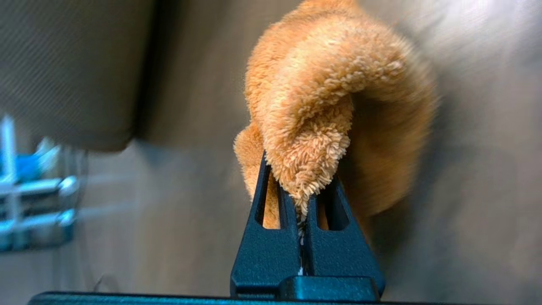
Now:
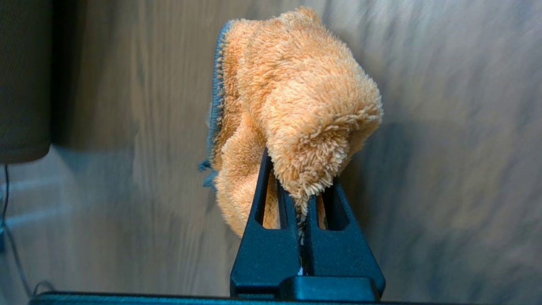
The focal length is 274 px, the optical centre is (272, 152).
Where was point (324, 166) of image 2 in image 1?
moved
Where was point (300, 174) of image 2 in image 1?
moved
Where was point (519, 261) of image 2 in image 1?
out of view
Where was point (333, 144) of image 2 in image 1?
moved
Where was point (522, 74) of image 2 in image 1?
out of view
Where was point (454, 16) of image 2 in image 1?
out of view
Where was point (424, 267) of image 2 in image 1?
out of view
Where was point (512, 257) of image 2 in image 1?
out of view
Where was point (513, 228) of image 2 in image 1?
out of view
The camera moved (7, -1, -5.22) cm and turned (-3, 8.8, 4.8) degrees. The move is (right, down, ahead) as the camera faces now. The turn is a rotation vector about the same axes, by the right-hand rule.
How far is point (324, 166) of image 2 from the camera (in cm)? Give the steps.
Same point in image 1: it moved, so can't triangulate
Depth ≈ 9.3 cm
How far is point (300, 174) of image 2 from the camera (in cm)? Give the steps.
Same point in image 1: it moved, so can't triangulate
Depth ≈ 9.2 cm
